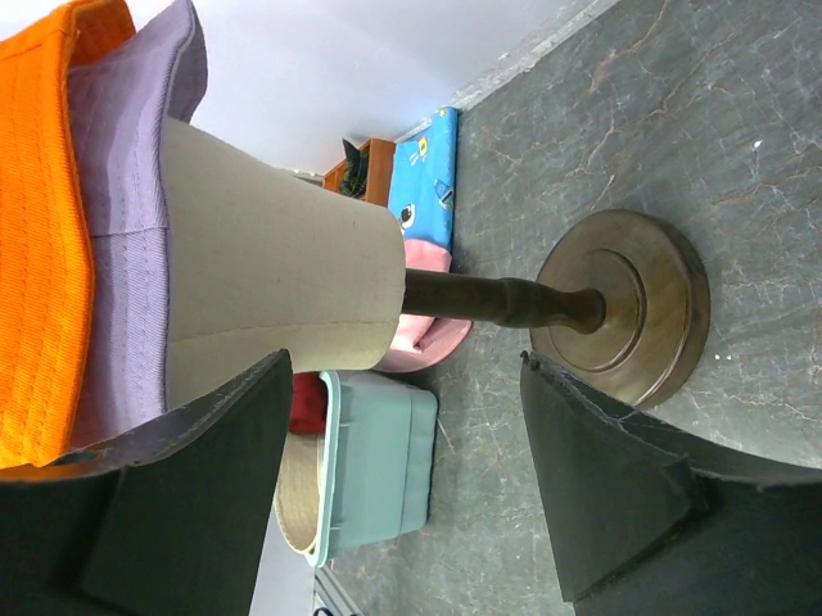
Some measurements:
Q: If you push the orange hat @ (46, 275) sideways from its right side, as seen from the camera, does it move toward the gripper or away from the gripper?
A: Away from the gripper
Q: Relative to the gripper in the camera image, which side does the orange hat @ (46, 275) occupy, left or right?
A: Left
